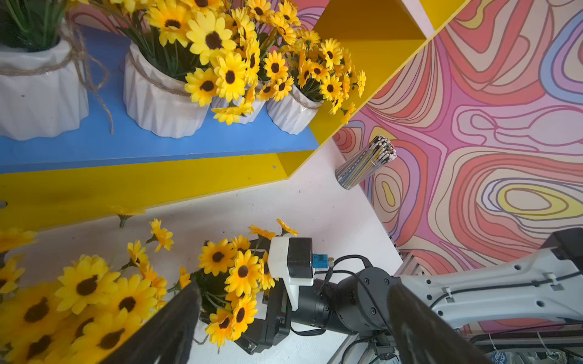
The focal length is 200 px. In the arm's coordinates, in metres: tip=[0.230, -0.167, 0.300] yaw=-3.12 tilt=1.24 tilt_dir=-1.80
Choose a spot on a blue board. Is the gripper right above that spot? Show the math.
Blue board: pixel (86, 147)
Spot straight below the gripper: (171, 337)
Offset right in the picture ~ -0.150 m
Offset up in the picture ~ 0.132 m
Picture right, in the arm's axes = (cos(yaw), sin(yaw)) = (cos(-3.12), sin(-3.12)) = (-1.000, -0.022)
Picture up, in the arm's axes = (-sin(yaw), cos(yaw)) = (0.022, -1.000)
Move = offset right * picture right + offset up * picture up = -0.150 * (-1.000, -0.022) + 0.132 * (0.022, -1.000) = (0.153, -0.129) m
Goal = tip + move = (0.230, -0.167) + (0.153, -0.129) = (0.383, -0.296) m
Length of the move = sqrt(0.153**2 + (-0.129)**2) = 0.200 m
Lined up (within 0.02 m)? 0.200 >= 0.02, so no
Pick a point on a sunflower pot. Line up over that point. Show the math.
Sunflower pot: pixel (162, 110)
Spot straight below the gripper: (171, 337)
Offset right in the picture ~ -0.104 m
Offset up in the picture ~ 0.177 m
Picture right, in the arm's axes = (cos(yaw), sin(yaw)) = (cos(-3.12), sin(-3.12)) = (-1.000, -0.022)
Picture up, in the arm's axes = (-sin(yaw), cos(yaw)) = (0.022, -1.000)
Move = offset right * picture right + offset up * picture up = -0.104 * (-1.000, -0.022) + 0.177 * (0.022, -1.000) = (0.108, -0.175) m
Goal = tip + move = (0.230, -0.167) + (0.108, -0.175) = (0.338, -0.342) m
Length of the move = sqrt(0.108**2 + (-0.175)**2) = 0.206 m
Lined up before the move (within 0.02 m)? 0.206 >= 0.02, so no
